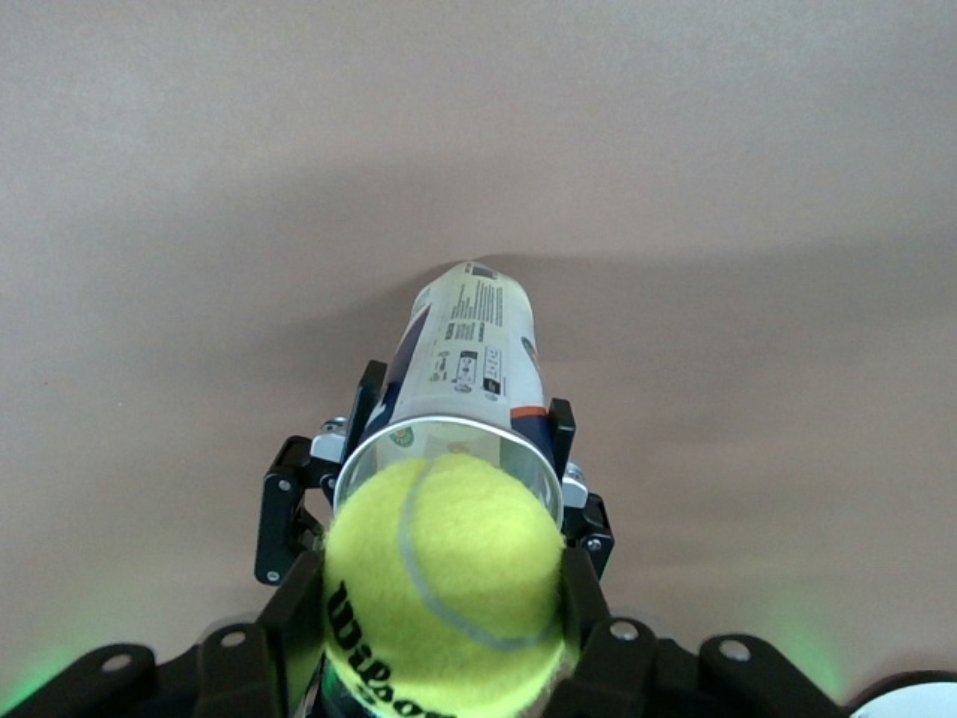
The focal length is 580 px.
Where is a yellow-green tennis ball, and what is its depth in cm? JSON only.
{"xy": [443, 572], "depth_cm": 12.1}
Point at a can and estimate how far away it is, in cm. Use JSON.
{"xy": [464, 392], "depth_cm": 18.8}
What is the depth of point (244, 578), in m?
0.493
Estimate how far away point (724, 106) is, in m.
0.311
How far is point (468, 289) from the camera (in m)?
0.284
